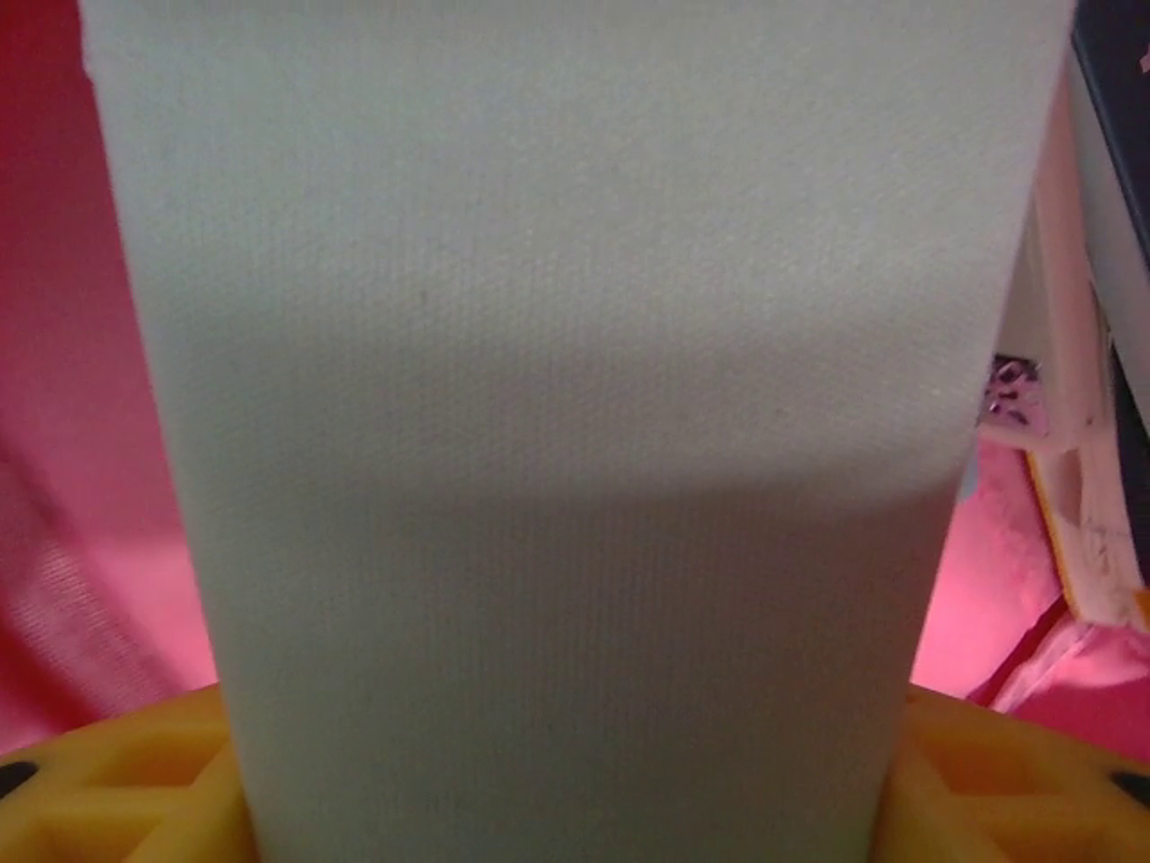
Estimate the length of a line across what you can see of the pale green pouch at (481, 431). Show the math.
True size: about 5.9 cm
Opposite edges: (166, 431), (974, 431)
Size in the image = 974 - 166 = 808 px
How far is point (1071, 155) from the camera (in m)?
0.147
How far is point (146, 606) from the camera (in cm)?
12.5
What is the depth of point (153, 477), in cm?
12.3
